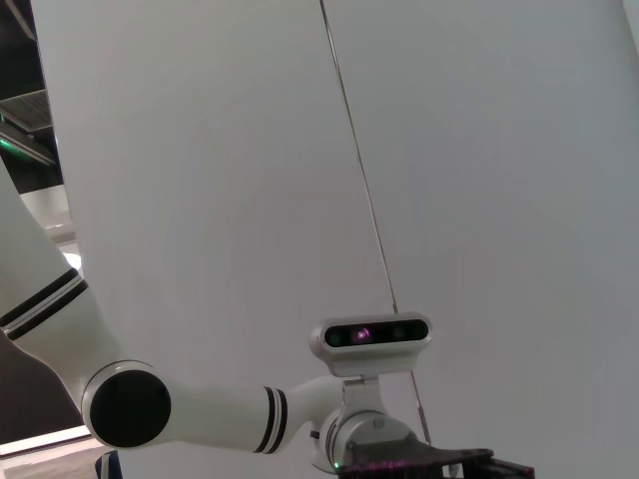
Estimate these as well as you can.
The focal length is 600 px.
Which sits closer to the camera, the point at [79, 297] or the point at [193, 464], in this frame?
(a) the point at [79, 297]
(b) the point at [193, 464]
(a) the point at [79, 297]
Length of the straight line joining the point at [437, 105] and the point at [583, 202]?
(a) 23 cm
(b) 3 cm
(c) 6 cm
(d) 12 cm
(a) 23 cm
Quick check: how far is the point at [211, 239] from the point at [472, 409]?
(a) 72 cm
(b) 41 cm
(b) 41 cm
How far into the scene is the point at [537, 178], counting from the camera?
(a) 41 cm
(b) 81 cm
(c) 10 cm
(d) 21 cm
(b) 81 cm
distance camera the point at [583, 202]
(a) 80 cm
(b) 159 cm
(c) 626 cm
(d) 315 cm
(a) 80 cm
